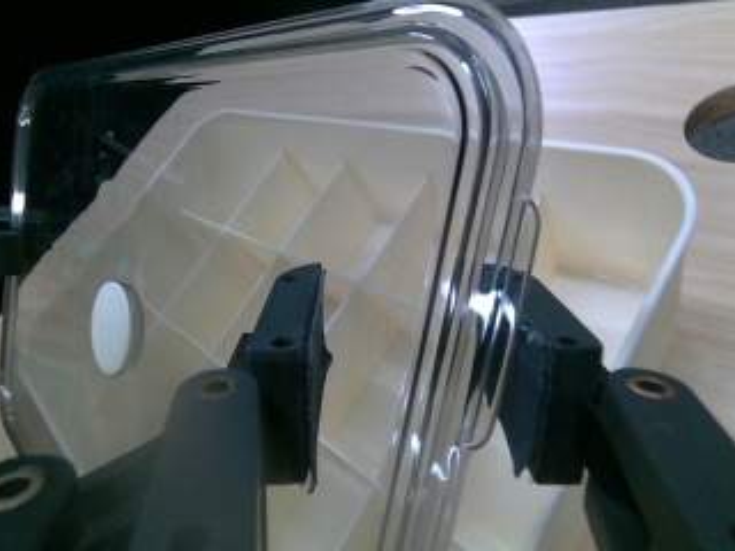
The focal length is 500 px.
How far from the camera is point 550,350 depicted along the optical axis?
0.075 m

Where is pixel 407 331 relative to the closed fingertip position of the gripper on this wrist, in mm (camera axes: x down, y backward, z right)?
(22, -137, 13)

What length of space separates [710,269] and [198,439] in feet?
0.710

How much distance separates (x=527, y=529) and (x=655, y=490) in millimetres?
150

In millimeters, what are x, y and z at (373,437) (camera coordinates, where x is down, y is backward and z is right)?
(74, -229, 3)

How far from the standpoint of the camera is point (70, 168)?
0.270 meters

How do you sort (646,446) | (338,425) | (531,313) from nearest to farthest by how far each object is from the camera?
(646,446) < (531,313) < (338,425)

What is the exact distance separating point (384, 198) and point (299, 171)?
2.50 inches

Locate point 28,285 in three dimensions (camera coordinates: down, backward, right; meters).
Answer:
(0.006, -0.277, -0.192)

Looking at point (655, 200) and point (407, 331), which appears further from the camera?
point (407, 331)

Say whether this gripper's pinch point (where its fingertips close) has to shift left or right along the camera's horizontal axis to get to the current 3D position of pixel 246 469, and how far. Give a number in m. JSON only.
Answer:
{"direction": "left", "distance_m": 0.020}

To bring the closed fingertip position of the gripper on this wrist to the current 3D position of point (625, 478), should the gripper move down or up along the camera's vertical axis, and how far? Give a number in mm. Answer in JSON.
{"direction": "down", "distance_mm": 20}

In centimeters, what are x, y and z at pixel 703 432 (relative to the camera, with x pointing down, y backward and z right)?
(1.9, -6.1, 4.1)

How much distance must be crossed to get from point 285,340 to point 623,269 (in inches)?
7.09

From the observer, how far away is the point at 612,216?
0.610 feet

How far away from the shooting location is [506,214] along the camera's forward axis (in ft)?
0.279

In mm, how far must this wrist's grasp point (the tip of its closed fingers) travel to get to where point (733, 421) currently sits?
142

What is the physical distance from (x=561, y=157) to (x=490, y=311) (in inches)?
4.47

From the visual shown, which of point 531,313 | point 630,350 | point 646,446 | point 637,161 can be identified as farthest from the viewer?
point 637,161

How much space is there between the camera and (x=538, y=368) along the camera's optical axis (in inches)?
3.03

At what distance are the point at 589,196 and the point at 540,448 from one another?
132mm

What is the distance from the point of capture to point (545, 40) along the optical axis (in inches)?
12.67

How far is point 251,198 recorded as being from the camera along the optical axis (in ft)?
0.972

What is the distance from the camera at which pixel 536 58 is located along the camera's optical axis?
1.042ft

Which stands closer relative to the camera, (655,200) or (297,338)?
(297,338)

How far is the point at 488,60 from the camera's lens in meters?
0.087

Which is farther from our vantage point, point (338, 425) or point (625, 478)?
point (338, 425)
